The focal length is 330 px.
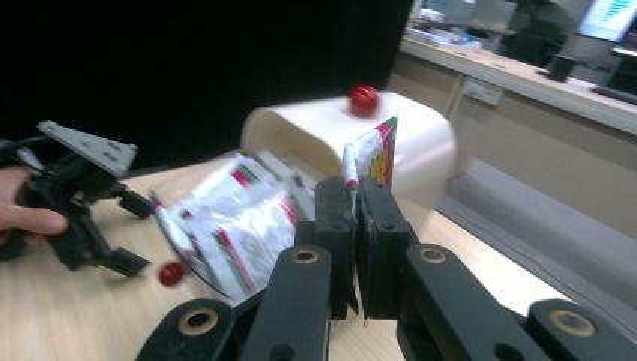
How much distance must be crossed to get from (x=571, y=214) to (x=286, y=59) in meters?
1.886

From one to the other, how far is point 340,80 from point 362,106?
2.660ft

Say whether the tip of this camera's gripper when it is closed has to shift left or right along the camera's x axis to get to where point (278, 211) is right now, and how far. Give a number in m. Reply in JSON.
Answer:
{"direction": "left", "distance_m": 0.035}

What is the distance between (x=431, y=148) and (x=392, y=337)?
7.84 inches

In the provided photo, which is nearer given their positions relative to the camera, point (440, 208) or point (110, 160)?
point (110, 160)

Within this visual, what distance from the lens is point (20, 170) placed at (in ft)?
1.000

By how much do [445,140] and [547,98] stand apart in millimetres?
1255

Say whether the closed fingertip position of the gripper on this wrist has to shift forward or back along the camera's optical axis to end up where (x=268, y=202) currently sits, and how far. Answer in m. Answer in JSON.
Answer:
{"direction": "forward", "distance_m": 0.103}

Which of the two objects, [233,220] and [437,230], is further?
[437,230]

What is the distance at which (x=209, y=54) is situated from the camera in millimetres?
705

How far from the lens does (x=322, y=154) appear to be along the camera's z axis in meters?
0.308

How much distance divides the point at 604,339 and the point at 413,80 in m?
1.742

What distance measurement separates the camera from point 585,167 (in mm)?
1233

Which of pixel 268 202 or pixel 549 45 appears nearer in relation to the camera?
pixel 268 202

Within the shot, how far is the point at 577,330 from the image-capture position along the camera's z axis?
0.168 ft

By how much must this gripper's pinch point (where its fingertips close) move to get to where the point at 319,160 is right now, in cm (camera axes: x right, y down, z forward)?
(-0.8, -2.5, 19.5)

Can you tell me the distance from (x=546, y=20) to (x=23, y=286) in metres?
3.614

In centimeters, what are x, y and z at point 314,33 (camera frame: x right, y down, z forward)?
(-0.9, -39.5, 88.0)

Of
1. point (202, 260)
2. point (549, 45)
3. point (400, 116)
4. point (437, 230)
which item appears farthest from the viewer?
point (549, 45)

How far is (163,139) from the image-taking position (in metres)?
0.718

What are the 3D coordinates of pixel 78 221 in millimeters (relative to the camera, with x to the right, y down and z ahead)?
(-222, 39, 301)

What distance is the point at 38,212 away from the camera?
278 millimetres

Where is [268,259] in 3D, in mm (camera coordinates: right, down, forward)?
(-30, 48, 198)

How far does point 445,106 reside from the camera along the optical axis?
1560 mm

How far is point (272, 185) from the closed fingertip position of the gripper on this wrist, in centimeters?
12.8

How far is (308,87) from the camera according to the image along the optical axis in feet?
3.126

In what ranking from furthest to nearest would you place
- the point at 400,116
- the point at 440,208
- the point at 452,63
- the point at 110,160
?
the point at 440,208 > the point at 452,63 > the point at 110,160 > the point at 400,116
